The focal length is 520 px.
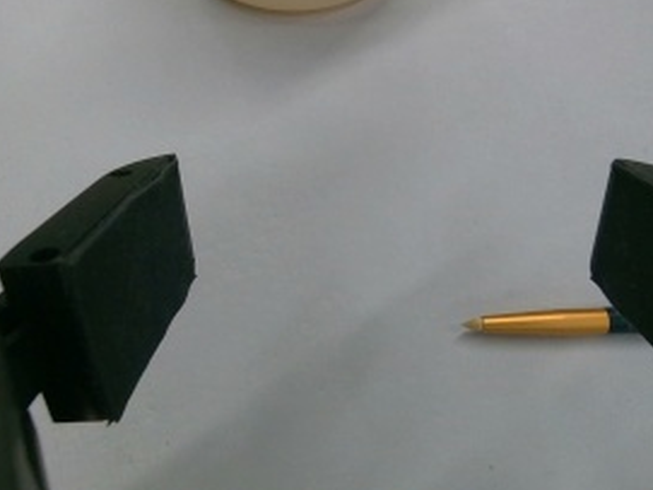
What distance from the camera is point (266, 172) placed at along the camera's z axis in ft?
0.59

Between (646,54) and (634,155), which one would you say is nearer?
(634,155)

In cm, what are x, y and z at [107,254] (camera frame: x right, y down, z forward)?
(-3.1, 0.1, 7.8)

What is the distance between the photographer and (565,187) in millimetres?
171

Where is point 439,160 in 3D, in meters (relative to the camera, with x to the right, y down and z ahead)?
(0.040, -0.029, 0.179)

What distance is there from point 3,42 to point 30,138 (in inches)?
2.31

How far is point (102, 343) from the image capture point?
76 mm

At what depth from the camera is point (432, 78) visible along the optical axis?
199mm

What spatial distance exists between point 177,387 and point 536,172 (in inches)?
5.21

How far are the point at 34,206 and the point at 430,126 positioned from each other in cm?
13.8

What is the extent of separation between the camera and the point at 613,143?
179 mm

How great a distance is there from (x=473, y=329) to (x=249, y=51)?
14.0 cm

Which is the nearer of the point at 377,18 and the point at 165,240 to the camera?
the point at 165,240

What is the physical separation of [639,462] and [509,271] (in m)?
0.06

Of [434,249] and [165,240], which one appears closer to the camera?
[165,240]

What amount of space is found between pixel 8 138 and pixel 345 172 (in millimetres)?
123

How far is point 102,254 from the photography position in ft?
0.25

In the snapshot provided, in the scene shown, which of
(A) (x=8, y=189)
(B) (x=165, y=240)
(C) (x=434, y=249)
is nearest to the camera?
(B) (x=165, y=240)

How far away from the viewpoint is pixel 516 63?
20.0cm

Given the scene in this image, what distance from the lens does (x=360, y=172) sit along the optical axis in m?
0.18

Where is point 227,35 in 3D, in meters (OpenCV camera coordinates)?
(-0.040, -0.086, 0.217)

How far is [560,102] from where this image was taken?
0.621 feet

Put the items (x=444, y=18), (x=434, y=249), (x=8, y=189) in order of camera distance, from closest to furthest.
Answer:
(x=434, y=249)
(x=8, y=189)
(x=444, y=18)
